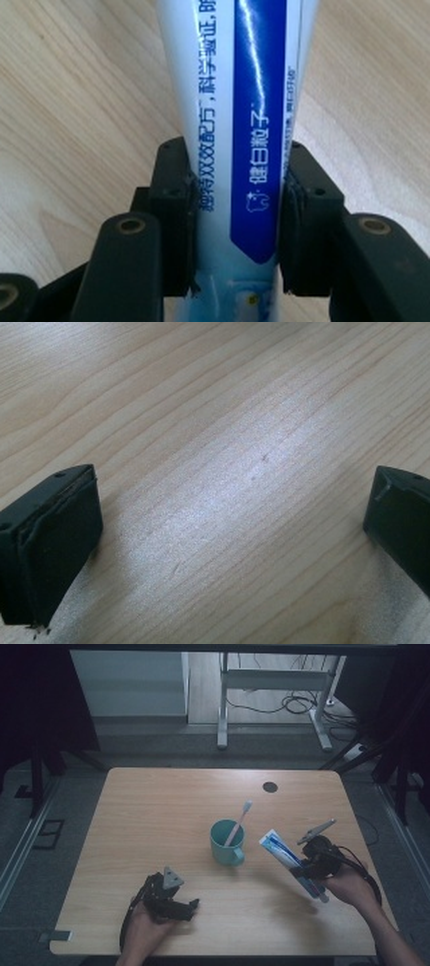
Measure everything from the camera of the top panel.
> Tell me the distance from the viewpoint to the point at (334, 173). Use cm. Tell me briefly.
From the viewpoint of this photo, the point at (334, 173) is 17.6cm away.
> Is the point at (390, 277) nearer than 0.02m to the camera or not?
Nope.
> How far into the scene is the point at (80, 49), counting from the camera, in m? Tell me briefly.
The distance from the camera to the point at (80, 49) is 0.184m.
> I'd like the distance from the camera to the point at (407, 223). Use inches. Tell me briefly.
In this image, the depth of the point at (407, 223) is roughly 6.8in.
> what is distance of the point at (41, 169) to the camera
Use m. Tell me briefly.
The distance between the lens and the point at (41, 169) is 0.178m.
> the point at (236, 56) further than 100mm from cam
Nope.
